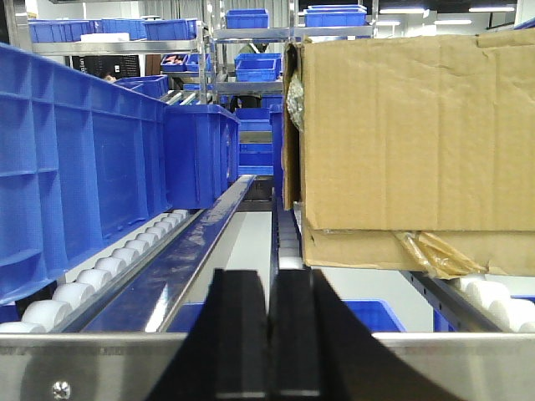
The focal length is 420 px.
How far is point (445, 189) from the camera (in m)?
0.337
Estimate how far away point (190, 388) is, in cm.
7.0
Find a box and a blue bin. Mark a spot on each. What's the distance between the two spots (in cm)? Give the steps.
Box: pixel (435, 162), depth ~ 33.6 cm
Blue bin: pixel (201, 131), depth ~ 65.5 cm
Difference in the image plane ~ 24.6 cm
Depth difference = 65.5 - 33.6 = 31.9 cm
Distance = sqrt(difference in the image plane**2 + depth difference**2) = sqrt(24.6**2 + 31.9**2) = 40.3 cm
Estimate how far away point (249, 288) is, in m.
0.103
